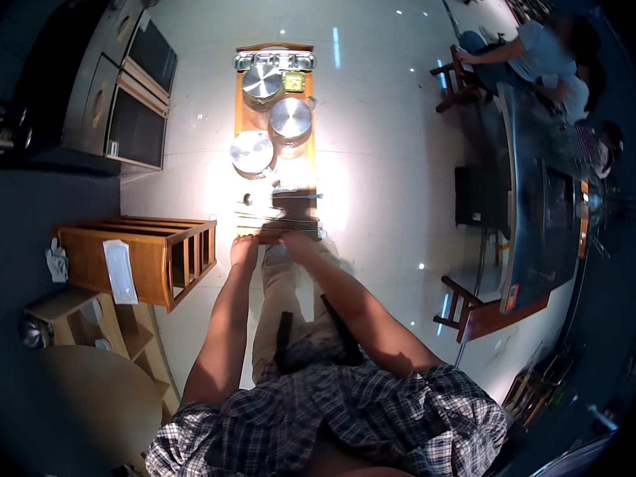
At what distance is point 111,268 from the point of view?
641 millimetres

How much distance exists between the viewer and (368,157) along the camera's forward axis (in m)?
1.366

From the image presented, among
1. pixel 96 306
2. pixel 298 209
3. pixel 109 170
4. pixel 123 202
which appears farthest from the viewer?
pixel 123 202

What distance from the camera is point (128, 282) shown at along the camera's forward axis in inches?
25.82

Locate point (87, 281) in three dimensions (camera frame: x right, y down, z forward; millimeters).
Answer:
(-905, 183, 624)

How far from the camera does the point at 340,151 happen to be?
52.73 inches

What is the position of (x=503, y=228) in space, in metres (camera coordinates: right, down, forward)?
(1.574, -0.065, 1.617)

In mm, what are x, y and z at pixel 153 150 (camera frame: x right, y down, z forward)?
(-917, -492, 1069)

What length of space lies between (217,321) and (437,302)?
5.668 feet

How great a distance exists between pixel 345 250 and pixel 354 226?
155 millimetres

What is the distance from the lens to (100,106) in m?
0.536

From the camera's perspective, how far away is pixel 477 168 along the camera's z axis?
57.34 inches

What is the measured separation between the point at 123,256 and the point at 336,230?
3.571ft

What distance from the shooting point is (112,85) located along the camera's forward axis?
0.574 m

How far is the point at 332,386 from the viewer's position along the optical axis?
0.262m

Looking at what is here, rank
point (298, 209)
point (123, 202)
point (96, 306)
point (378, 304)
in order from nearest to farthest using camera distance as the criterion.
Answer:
point (378, 304), point (298, 209), point (96, 306), point (123, 202)

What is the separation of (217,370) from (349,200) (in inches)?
48.78

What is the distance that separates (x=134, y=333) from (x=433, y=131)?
248.5 cm

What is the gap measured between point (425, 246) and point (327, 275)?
124.4 cm

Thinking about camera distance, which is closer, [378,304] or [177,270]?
[378,304]

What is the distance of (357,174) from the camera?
136.6 centimetres

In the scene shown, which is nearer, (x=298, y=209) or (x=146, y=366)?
(x=298, y=209)

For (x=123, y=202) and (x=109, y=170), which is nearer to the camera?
(x=109, y=170)
